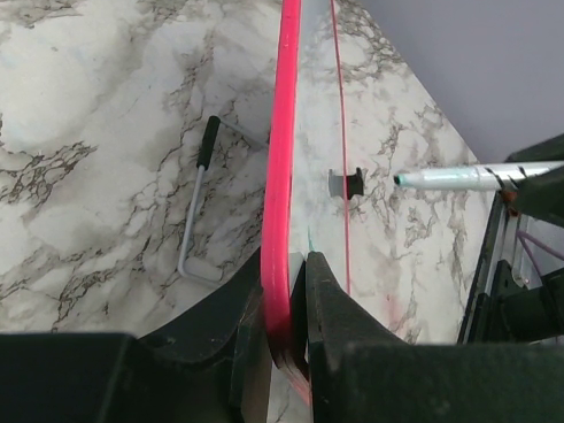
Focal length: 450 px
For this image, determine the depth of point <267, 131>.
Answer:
I'd estimate 43.9 centimeters.
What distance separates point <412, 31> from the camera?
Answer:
I'd say 72.9 centimeters.
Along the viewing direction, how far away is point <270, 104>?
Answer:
Approximately 46.1 centimeters.
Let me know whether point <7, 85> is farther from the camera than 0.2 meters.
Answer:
Yes.
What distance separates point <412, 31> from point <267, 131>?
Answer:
Straight line: 43.1 centimeters.
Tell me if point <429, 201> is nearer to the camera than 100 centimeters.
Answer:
Yes.
